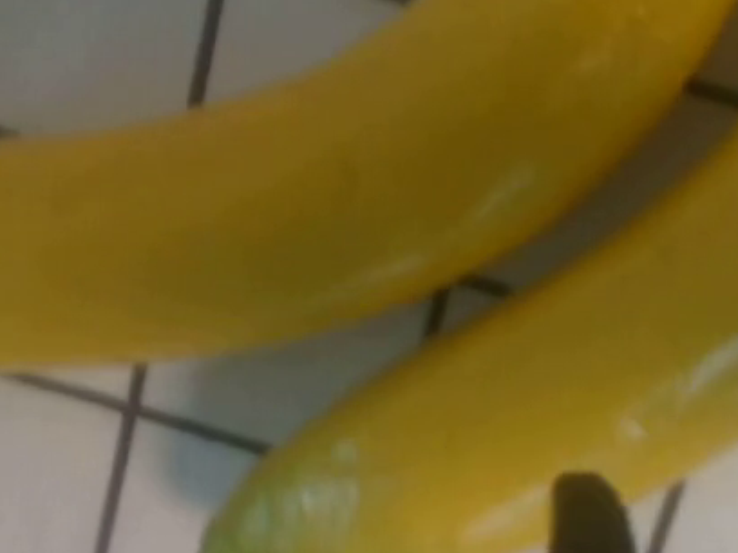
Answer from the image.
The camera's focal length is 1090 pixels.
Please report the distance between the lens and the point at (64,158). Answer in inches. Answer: Its depth is about 6.7 inches.
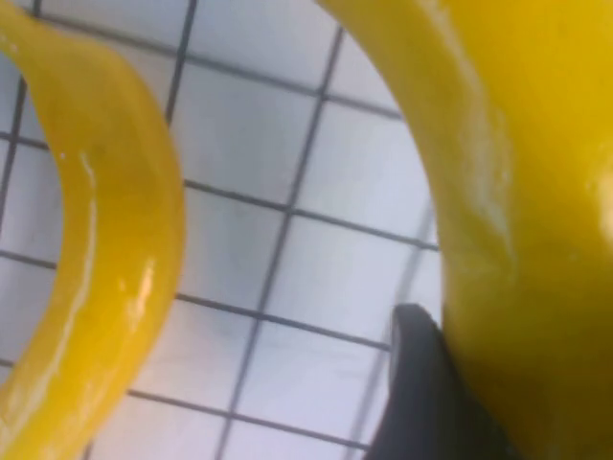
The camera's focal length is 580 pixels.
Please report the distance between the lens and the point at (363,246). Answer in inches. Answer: Its depth is about 8.2 inches.
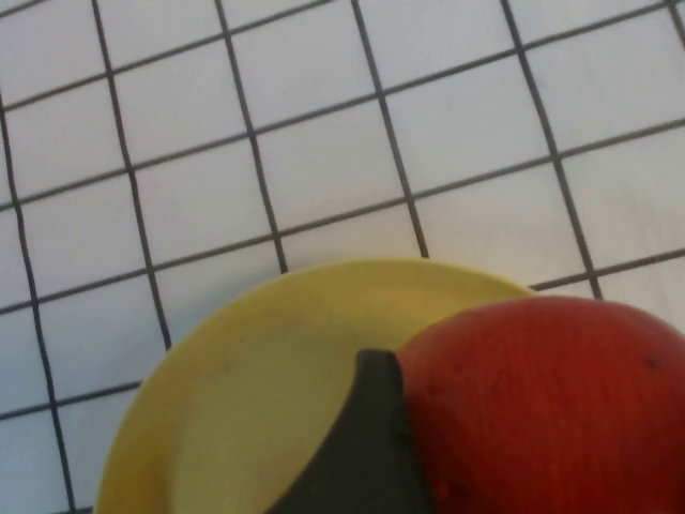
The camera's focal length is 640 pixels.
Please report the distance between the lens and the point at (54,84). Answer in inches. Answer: Its depth is about 10.0 inches.
